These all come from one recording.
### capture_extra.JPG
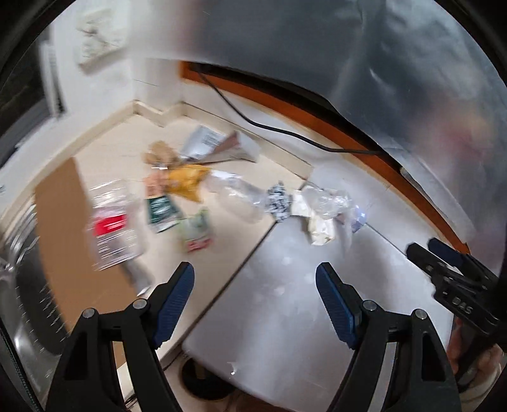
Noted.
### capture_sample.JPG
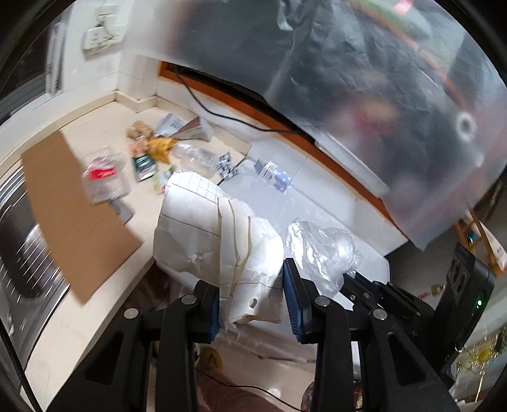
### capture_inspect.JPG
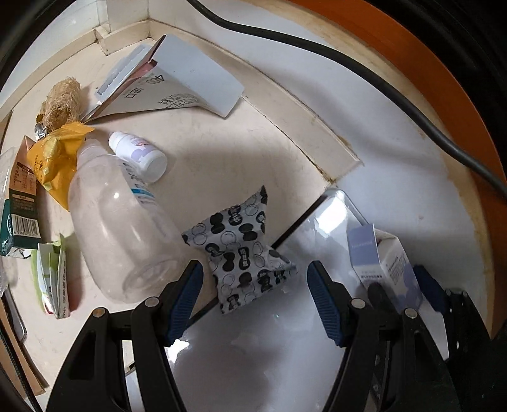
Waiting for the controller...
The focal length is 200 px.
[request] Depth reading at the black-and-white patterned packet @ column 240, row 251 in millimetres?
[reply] 112 mm
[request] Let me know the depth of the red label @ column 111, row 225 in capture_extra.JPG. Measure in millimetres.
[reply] 248 mm
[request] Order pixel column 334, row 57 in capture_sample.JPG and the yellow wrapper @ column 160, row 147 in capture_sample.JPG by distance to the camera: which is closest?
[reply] pixel column 334, row 57 in capture_sample.JPG
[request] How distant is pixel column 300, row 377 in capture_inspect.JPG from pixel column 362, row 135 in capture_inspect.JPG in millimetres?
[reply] 193 mm
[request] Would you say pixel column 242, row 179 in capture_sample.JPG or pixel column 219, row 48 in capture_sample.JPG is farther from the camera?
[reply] pixel column 242, row 179 in capture_sample.JPG
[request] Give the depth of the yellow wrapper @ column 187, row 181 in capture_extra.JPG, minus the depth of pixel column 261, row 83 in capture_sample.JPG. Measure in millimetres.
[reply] -51 mm
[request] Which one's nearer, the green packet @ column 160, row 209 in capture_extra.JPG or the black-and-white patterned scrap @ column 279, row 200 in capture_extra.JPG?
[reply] the green packet
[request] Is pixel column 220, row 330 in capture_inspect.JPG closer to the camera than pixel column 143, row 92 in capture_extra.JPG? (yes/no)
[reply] yes
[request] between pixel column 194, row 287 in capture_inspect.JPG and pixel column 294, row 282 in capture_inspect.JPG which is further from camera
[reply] pixel column 294, row 282 in capture_inspect.JPG
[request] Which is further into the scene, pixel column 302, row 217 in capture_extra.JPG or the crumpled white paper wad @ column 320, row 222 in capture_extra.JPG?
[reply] pixel column 302, row 217 in capture_extra.JPG
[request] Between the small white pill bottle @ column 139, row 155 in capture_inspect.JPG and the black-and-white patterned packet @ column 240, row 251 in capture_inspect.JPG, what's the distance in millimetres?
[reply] 90 mm
